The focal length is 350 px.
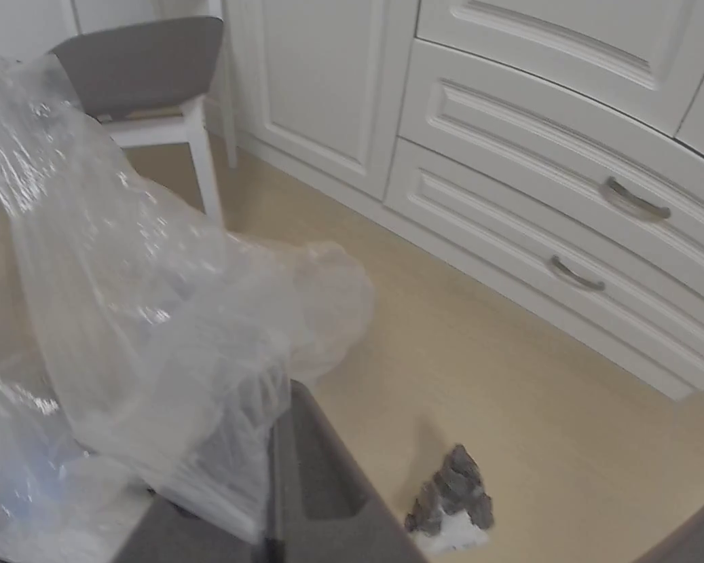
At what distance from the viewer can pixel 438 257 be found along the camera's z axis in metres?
0.803

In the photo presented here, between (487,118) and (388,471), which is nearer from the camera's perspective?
(487,118)

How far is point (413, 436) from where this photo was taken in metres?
0.596

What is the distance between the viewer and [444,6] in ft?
1.352

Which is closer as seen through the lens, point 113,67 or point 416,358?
point 113,67

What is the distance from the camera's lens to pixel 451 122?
0.546 meters

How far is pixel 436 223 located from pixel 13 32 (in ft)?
4.054

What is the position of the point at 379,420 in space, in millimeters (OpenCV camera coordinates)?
(51, 234, 604)

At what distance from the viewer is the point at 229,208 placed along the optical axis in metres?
0.822

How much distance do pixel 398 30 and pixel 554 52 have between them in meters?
0.237

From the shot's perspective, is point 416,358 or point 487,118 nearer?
point 487,118

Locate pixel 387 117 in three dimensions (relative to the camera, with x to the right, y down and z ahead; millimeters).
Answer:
(75, -293, 609)

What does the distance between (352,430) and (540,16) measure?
0.660 metres

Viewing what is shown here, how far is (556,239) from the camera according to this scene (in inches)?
23.40

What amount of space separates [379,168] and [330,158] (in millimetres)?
125

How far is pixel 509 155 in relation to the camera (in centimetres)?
53.2

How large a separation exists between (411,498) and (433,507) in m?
0.103

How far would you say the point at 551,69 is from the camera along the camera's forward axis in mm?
407

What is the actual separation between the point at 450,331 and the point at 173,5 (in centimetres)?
102.6

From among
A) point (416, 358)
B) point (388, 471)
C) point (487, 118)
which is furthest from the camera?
point (416, 358)

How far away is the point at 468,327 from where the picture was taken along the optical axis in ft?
2.372

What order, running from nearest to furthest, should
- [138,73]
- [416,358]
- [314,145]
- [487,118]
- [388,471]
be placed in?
[138,73]
[487,118]
[388,471]
[416,358]
[314,145]

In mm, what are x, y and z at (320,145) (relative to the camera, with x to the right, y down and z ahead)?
(-63, -305, 760)
